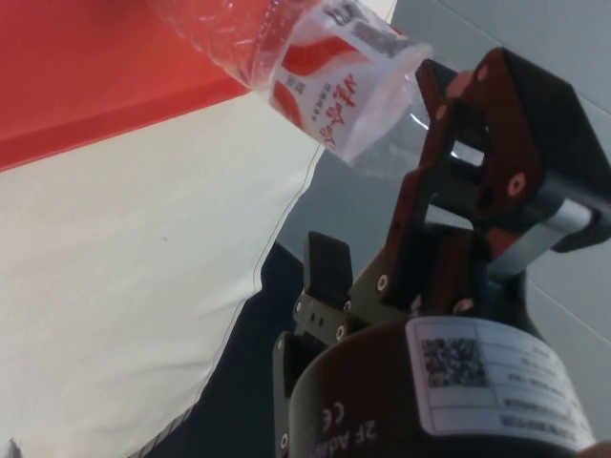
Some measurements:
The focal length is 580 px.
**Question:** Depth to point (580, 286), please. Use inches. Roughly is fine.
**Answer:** 54 inches

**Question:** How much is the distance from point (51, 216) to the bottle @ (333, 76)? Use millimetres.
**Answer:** 241 millimetres

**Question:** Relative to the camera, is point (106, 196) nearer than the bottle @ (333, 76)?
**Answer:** nope

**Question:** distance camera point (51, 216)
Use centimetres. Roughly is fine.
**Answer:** 40 centimetres

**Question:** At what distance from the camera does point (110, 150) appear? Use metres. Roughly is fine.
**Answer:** 0.41 metres

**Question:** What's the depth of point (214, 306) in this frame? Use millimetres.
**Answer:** 851 millimetres

